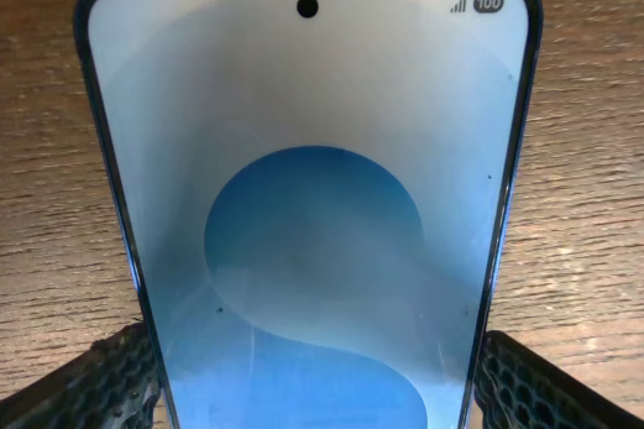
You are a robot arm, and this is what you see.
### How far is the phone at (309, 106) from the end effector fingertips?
Roughly 5.7 centimeters.

